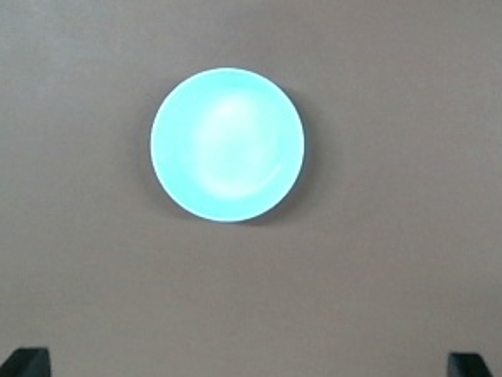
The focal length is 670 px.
**Would the light blue bowl at 228,129 make it through a 8 centimetres-wide passage? (yes/no)**
no

**Along the viewing direction, how far away is the light blue bowl at 228,129? Tell me briefly.**
I'd estimate 56.3 centimetres.

